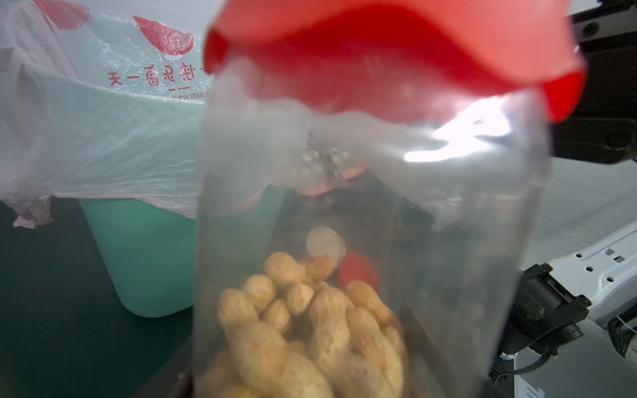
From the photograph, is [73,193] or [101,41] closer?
[73,193]

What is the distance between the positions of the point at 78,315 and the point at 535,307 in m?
0.57

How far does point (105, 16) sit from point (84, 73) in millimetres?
55

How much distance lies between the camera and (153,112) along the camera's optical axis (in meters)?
0.12

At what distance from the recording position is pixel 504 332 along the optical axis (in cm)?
35.6

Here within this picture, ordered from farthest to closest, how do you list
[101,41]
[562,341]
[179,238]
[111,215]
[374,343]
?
[562,341] > [101,41] > [179,238] > [111,215] > [374,343]

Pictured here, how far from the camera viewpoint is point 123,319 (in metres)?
0.25

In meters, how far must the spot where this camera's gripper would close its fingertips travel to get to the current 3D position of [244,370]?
0.04

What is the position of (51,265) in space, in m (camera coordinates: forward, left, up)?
(0.271, 0.320, -0.084)

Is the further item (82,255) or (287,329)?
(82,255)

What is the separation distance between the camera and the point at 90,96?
111 millimetres

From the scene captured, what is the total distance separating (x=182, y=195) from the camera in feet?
0.51

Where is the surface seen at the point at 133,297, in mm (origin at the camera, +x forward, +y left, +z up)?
(230, 187, -102)

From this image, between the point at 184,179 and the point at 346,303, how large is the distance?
12.9 centimetres

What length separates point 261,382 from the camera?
0.188 ft

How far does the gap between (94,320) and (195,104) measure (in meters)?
0.27

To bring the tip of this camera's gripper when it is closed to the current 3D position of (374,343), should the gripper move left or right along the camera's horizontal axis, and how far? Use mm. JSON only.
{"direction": "right", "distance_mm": 19}

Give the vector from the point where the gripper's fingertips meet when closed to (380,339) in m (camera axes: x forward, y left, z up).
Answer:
(-0.022, -0.022, 0.005)

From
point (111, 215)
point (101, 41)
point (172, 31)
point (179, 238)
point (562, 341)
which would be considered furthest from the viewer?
point (562, 341)

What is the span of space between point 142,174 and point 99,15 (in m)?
0.18

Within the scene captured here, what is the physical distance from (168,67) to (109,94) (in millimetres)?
185

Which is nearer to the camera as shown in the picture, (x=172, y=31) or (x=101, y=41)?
(x=101, y=41)

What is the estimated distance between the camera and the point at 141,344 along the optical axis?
0.24 metres

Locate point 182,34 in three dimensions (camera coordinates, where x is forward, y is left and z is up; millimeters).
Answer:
(260, 154, 171)

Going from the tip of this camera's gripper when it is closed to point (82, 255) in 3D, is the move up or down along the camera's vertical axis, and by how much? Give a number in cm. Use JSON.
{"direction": "down", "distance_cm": 2.8}

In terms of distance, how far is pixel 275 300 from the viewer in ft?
0.33

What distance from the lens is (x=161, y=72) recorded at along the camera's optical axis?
25.8 centimetres
